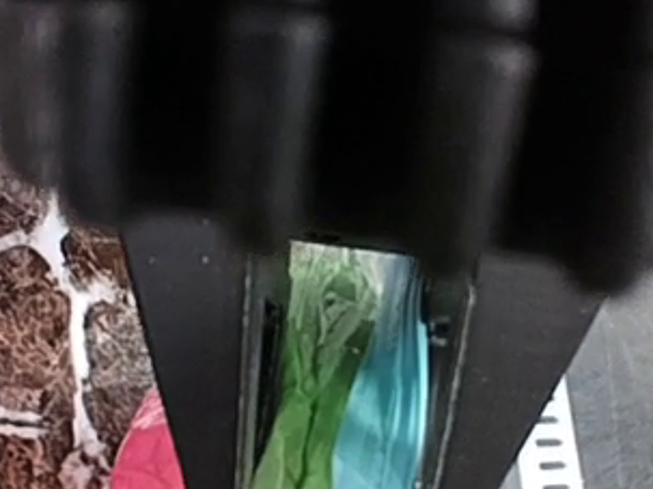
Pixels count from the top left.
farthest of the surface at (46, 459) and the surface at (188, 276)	surface at (46, 459)
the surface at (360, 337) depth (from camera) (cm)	12.2
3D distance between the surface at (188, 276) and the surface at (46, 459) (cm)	15.9
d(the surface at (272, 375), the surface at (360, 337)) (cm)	1.6
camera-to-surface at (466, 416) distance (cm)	9.6
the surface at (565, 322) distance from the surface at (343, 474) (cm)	4.2
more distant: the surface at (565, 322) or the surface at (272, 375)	surface at (272, 375)
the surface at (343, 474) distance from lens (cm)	11.0
